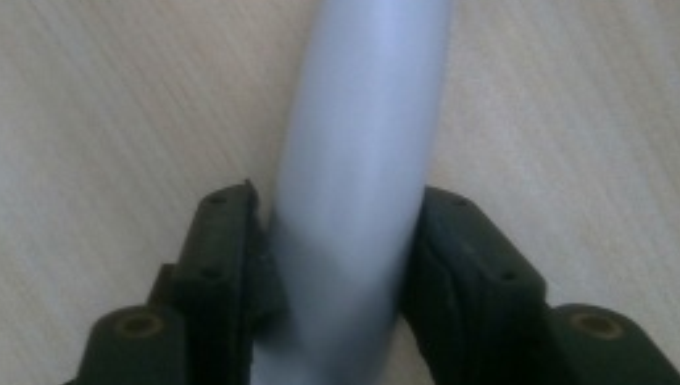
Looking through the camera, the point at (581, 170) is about 12 centimetres away.
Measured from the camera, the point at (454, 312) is 8 centimetres away.
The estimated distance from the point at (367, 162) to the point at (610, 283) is 6 centimetres.
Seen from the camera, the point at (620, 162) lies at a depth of 12 centimetres.
